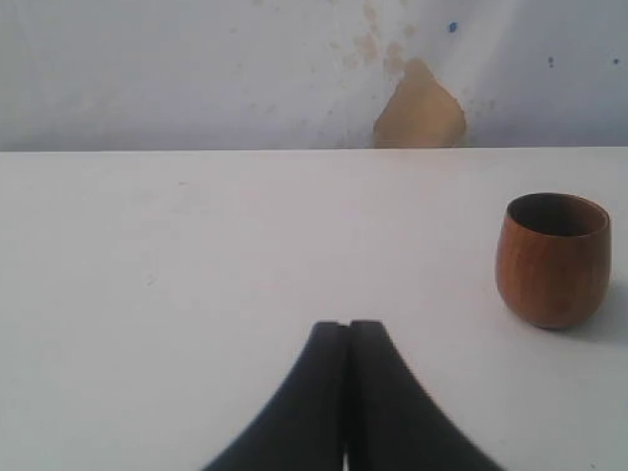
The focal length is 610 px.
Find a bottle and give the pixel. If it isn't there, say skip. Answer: skip
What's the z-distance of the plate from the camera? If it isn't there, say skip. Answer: skip
